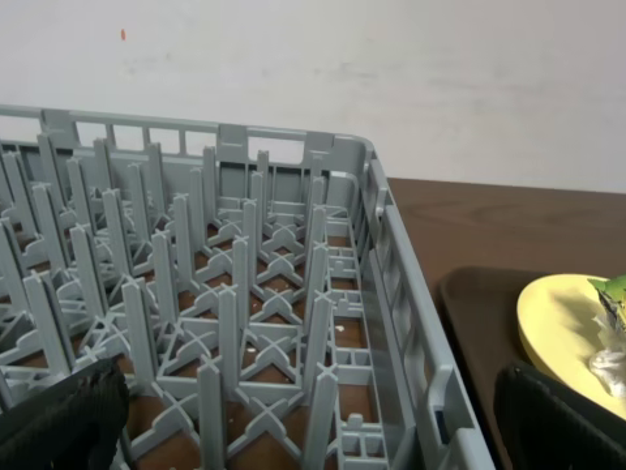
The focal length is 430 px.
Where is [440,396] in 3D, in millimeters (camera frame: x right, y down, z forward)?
(59, 75, 197)

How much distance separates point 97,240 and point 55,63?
0.295m

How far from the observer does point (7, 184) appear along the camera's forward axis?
42.1cm

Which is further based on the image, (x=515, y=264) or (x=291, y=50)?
(x=291, y=50)

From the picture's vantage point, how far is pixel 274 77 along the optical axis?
1.813 ft

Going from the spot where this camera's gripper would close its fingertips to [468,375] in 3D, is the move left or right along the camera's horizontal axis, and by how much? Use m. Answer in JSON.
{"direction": "right", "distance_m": 0.118}

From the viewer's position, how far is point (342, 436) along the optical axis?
247 millimetres

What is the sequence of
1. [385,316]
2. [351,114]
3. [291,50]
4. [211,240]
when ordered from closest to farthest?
[385,316]
[211,240]
[291,50]
[351,114]

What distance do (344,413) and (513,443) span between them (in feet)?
0.657

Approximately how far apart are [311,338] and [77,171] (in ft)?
0.877

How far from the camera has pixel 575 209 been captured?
1.968 ft

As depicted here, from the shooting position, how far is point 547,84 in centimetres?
57.4

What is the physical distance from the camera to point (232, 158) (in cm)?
46.7

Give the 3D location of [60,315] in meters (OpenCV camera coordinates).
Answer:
(-0.149, 0.047, 0.246)

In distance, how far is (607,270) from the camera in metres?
0.466

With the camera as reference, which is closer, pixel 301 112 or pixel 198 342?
pixel 198 342

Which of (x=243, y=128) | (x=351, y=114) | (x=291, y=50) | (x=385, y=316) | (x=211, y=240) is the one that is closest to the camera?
(x=385, y=316)

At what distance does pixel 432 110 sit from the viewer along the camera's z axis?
58.5cm

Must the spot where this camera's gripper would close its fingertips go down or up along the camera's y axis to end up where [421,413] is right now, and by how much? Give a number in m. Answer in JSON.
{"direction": "down", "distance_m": 0.052}

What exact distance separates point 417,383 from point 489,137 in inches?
18.92

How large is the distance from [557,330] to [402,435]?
0.208m

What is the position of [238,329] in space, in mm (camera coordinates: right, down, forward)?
(-44, 55, 245)

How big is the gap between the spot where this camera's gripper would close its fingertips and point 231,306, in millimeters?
145

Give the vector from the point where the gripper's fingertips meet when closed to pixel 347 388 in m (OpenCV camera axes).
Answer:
(0.026, 0.072, 0.199)

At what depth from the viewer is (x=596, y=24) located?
1.771ft

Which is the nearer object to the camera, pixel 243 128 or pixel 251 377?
pixel 251 377

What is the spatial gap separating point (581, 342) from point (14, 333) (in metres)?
0.436
